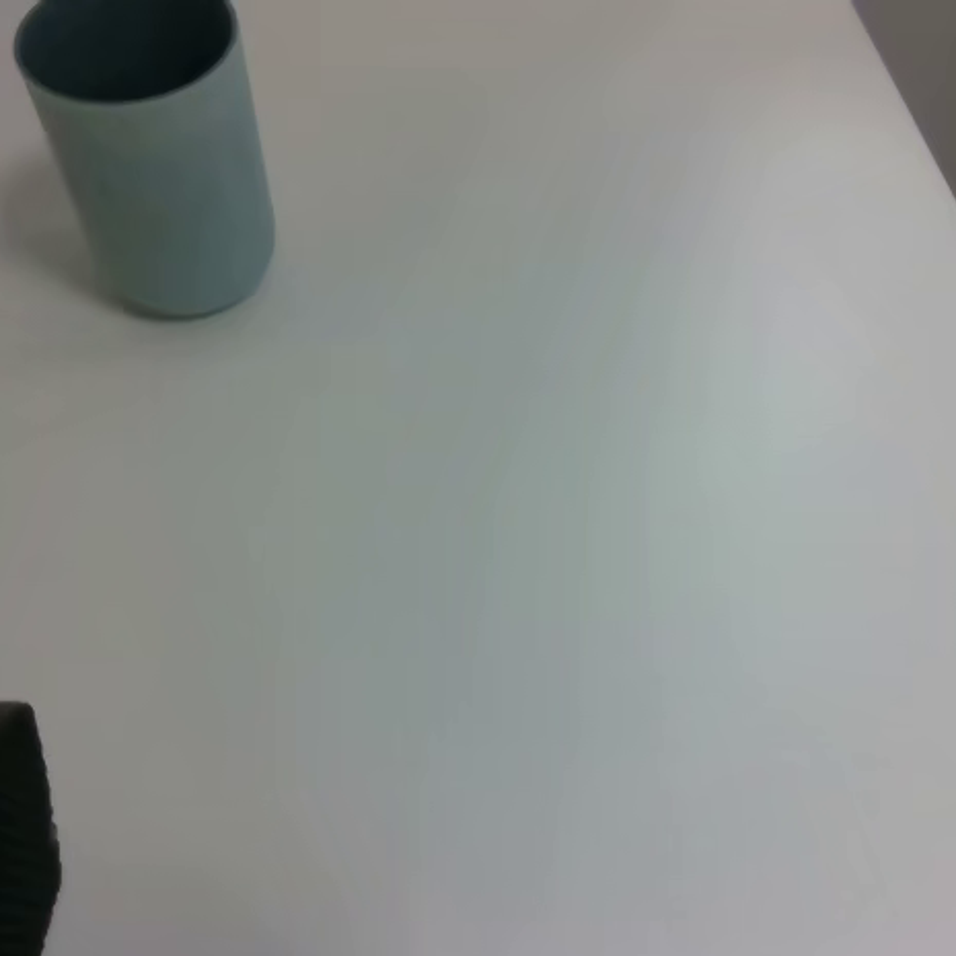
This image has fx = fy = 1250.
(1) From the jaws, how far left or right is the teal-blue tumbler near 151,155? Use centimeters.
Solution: Left by 11.1 centimeters.
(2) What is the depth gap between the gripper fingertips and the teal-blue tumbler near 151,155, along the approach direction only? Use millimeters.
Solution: 317 millimeters.
